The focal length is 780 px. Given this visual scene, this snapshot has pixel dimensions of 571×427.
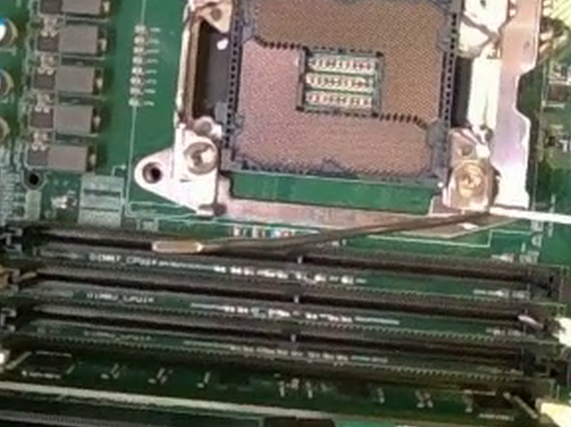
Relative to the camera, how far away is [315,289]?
207 mm

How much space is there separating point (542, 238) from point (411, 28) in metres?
0.065

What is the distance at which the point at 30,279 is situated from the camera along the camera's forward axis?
7.93 inches

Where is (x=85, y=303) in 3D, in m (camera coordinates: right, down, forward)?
(-0.054, 0.024, 0.208)

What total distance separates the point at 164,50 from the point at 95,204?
45mm

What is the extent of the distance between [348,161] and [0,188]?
0.093m

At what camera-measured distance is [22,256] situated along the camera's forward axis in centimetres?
20.5

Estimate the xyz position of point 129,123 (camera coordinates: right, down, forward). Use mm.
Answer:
(-42, -24, 205)

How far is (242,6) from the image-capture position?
7.92 inches

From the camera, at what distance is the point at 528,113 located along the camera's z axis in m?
0.196

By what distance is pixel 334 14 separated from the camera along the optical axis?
20.3 centimetres

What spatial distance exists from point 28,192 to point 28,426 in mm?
61

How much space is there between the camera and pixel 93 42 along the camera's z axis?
197mm

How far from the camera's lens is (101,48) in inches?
7.91

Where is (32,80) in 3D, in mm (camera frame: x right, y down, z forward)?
(-68, -36, 203)

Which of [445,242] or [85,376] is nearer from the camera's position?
[85,376]

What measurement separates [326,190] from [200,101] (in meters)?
0.041

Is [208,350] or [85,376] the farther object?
[208,350]

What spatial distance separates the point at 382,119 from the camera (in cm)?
20.5

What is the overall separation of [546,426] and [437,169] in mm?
67
